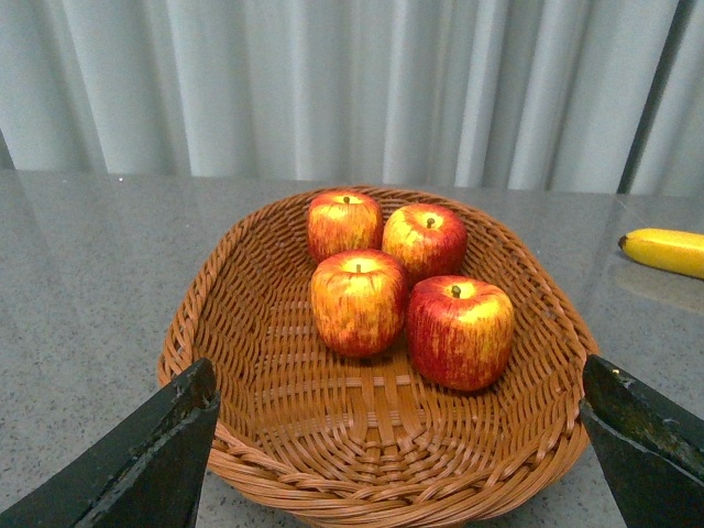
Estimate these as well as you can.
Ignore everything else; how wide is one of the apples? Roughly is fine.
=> It measures about 6 centimetres.
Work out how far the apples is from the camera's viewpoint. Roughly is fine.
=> Close to 25 centimetres.
